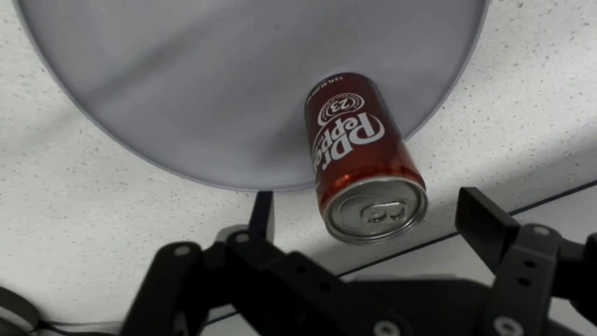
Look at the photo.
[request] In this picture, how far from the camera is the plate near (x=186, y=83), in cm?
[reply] 23
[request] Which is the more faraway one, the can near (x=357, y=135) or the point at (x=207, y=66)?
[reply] point at (x=207, y=66)
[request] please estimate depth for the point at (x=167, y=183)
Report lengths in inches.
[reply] 12
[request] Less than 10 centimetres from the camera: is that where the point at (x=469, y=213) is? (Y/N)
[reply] N
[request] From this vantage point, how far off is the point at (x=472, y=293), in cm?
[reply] 9
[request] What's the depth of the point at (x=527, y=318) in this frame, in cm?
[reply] 7
